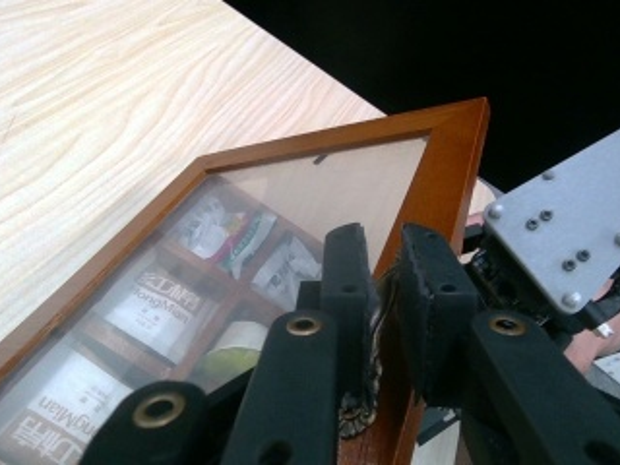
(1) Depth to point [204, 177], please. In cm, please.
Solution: About 29.3 centimeters.
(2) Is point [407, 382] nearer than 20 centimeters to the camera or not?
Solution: Yes
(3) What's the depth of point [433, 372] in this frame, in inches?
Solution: It's roughly 3.1 inches from the lens.
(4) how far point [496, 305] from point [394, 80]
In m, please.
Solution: Around 0.913 meters, point to point.
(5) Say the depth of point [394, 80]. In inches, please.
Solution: 40.1 inches from the camera.
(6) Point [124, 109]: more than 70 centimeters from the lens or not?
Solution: No
